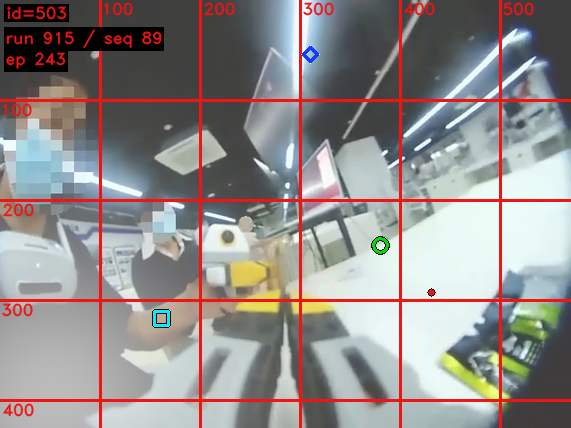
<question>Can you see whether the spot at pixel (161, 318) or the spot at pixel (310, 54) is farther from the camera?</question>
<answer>the spot at pixel (310, 54)</answer>
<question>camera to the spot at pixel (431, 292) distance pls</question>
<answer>about 176 millimetres</answer>
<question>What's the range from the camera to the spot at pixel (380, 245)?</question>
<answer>about 541 millimetres</answer>
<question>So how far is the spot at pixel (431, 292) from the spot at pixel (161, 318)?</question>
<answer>about 469 millimetres</answer>
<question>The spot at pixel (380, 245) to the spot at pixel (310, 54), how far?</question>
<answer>about 2420 millimetres</answer>
